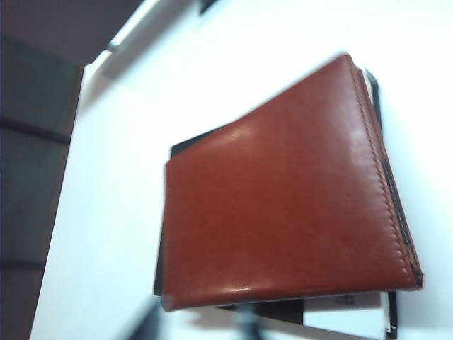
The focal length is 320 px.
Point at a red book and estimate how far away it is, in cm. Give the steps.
Location: (282, 212)
Edge pixels: (273, 97), (290, 299)
Apparent span = sqrt((290 - 273)^2 + (299 - 97)^2) = 203 px
True span: about 14.5 cm
Depth = focal length * true span / apparent span = 320 * 14.5 / 203 = 22.9 cm
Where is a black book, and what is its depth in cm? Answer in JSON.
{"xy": [279, 311], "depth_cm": 23.1}
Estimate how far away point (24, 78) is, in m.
2.661
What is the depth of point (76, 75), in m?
2.903
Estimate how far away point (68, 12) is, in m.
0.611
